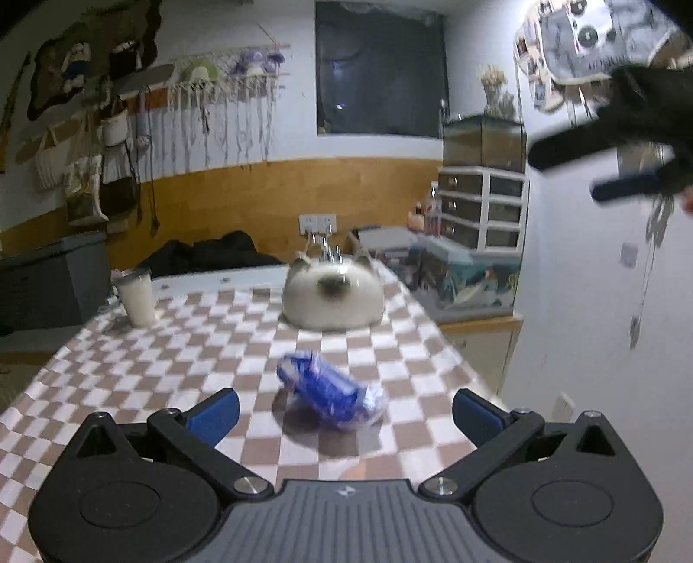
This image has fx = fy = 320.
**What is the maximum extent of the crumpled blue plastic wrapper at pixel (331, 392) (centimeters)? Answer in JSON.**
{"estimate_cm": 12.5}

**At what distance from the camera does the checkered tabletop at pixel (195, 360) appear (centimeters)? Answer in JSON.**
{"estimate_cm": 45.3}

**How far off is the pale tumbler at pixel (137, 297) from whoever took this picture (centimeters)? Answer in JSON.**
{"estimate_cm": 53.1}

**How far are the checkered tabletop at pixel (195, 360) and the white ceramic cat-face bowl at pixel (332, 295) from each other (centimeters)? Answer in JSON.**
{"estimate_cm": 23.7}

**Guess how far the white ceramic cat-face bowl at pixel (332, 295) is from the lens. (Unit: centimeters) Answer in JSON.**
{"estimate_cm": 50.7}

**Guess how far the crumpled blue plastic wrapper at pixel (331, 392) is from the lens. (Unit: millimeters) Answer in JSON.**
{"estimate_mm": 318}

